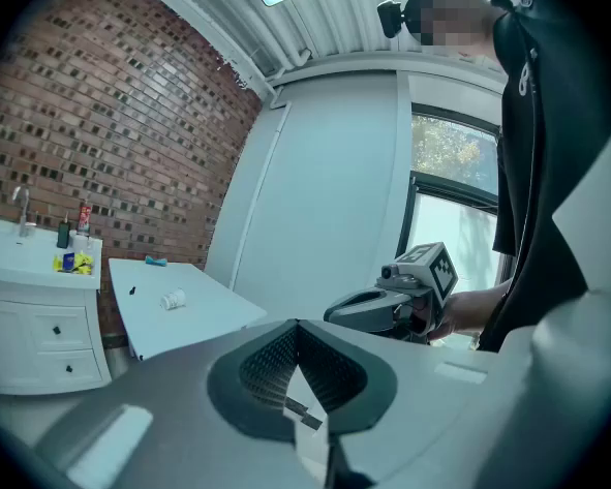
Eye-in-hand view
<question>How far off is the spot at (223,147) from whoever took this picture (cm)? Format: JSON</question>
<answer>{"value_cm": 113.1}</answer>
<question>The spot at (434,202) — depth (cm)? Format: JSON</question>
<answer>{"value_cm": 92.8}</answer>
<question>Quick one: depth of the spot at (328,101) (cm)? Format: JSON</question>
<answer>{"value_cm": 103.5}</answer>
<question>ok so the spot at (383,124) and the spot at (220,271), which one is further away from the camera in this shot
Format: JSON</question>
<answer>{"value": "spot at (220,271)"}</answer>
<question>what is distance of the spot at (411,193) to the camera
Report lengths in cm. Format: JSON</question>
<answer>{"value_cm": 94.7}</answer>
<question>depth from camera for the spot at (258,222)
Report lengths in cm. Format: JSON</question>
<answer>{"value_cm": 110.4}</answer>
